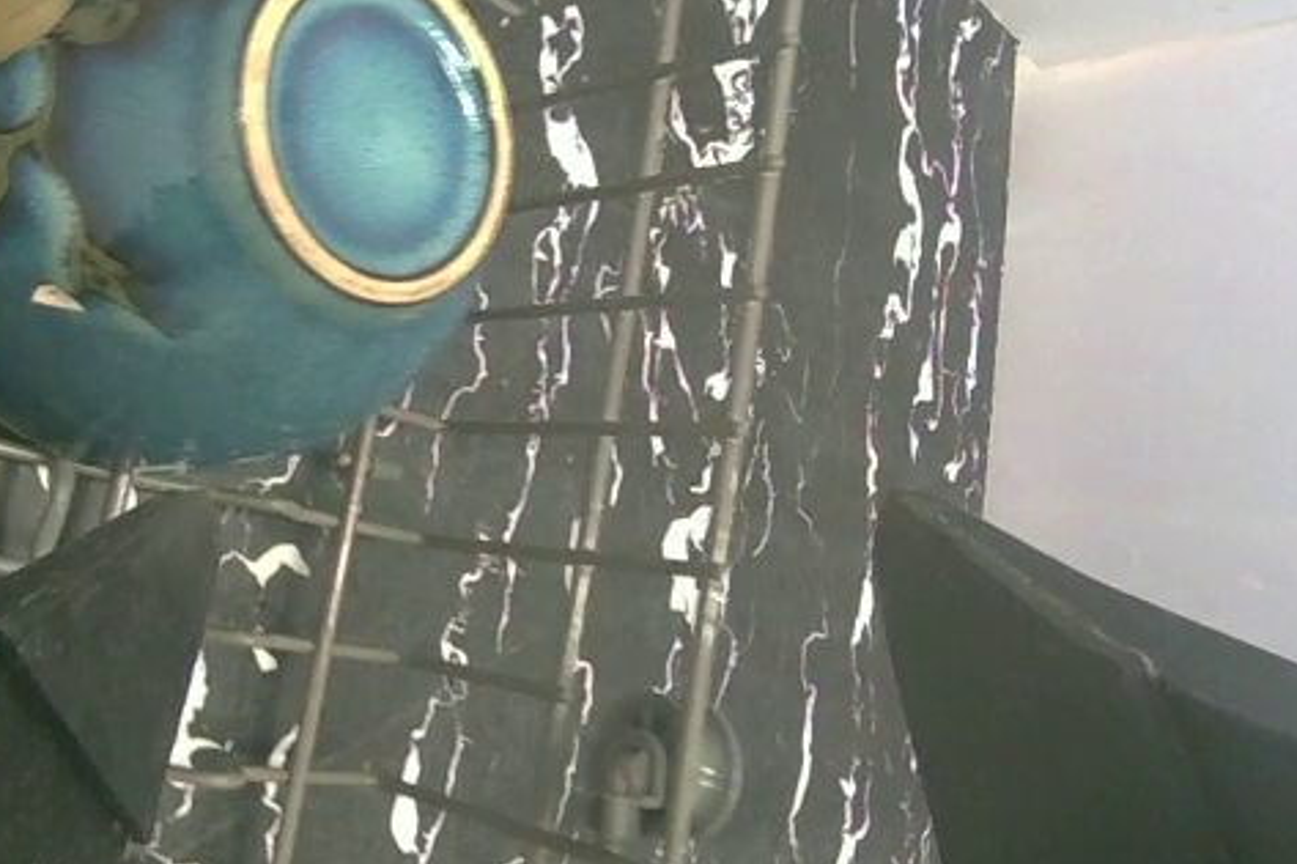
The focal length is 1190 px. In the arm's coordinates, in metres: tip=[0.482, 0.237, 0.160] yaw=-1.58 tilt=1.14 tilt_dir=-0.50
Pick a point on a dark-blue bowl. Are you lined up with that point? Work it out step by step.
Dark-blue bowl: pixel (176, 144)
Going straight down, the gripper lands at: (82, 485)
Error right in the picture ≈ -0.017 m, after correcting for the viewing angle (in raw pixels, the point is right of the landing spot)
Error up in the picture ≈ 0.054 m
Picture right, in the arm's axes = (cos(yaw), sin(yaw)) = (cos(-1.58), sin(-1.58)) = (-0.009, -1.000)
Picture up, in the arm's axes = (-sin(yaw), cos(yaw)) = (1.000, -0.009)
Move = error right · picture right + error up · picture up = -0.017 · (-0.009, -1.000) + 0.054 · (1.000, -0.009) = (0.054, 0.017) m
New position = tip + move = (0.482, 0.237) + (0.054, 0.017) = (0.536, 0.254) m
Length of the move = √(0.054² + 0.017²) = 0.057 m
Lined up (within 0.02 m)? 0.057 ≥ 0.02, so no
